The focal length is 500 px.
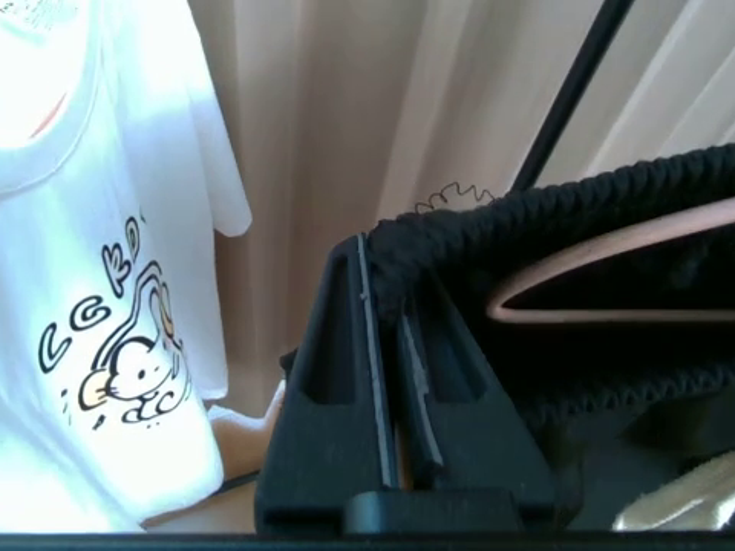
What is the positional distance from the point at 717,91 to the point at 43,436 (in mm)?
1050

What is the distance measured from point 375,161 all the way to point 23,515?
55.1 cm

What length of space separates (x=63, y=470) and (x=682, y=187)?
33.3 centimetres

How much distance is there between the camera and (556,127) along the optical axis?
43.8 centimetres

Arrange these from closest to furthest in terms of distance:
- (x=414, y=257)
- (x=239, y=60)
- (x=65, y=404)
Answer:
1. (x=414, y=257)
2. (x=65, y=404)
3. (x=239, y=60)

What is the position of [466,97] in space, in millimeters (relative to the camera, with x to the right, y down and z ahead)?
(139, -251, 707)

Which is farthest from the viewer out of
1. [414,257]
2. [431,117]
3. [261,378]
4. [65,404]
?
[261,378]

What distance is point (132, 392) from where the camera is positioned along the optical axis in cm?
43.3

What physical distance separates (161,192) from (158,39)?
12.9cm

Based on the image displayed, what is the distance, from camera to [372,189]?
28.37 inches

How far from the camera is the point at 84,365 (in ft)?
1.193

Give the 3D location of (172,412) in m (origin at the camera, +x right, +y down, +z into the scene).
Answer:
(-0.204, 0.144, 0.509)

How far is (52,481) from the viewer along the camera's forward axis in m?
0.270

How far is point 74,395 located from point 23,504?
141 mm

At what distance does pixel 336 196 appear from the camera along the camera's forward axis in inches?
29.33

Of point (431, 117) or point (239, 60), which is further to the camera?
point (431, 117)

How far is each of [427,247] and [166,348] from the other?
1.324ft

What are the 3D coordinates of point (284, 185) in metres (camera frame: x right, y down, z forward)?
(-0.120, -0.129, 0.715)

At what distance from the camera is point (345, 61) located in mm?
572

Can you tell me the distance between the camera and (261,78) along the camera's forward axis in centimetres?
51.5

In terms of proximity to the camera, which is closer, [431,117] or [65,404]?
[65,404]

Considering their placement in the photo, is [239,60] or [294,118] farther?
[294,118]

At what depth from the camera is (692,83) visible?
811 mm
